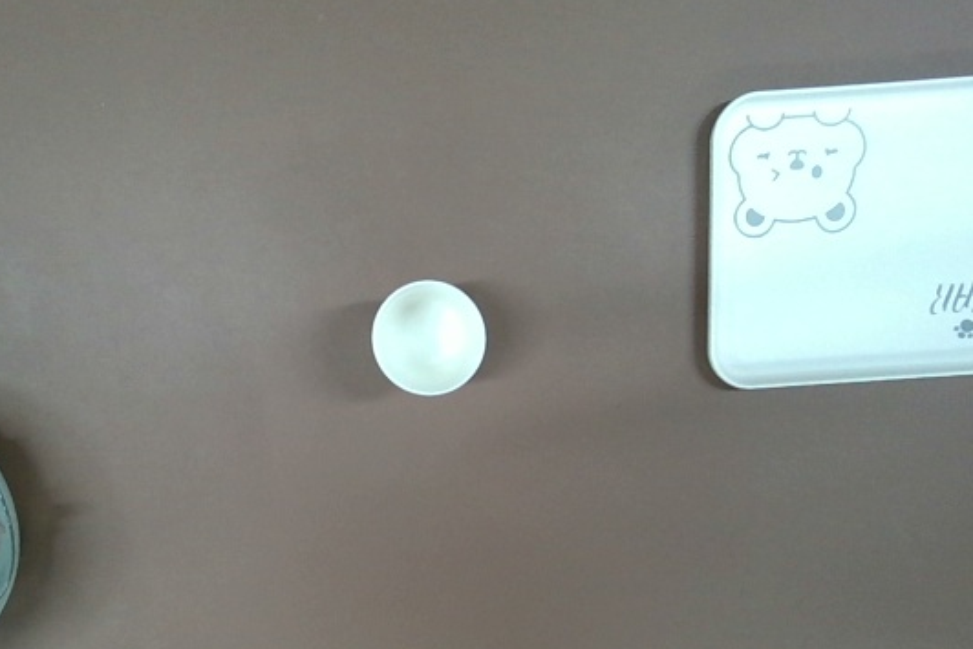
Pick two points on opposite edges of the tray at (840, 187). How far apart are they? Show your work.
Real size ≈ 22.2 cm
Edge pixels: (840, 86), (840, 381)
Size in pixels = 381 − 86 = 295 px
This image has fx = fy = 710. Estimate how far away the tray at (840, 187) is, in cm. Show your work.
Depth = focal length × real size ÷ size in pixels = 710 × 22.2 ÷ 295 = 53.4 cm
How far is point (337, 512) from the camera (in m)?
0.59
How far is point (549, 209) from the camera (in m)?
0.54
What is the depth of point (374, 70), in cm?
52.7
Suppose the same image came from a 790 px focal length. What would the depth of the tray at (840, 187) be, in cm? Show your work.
Depth = focal length × real size ÷ size in pixels = 790 × 22.2 ÷ 295 = 59.5 cm
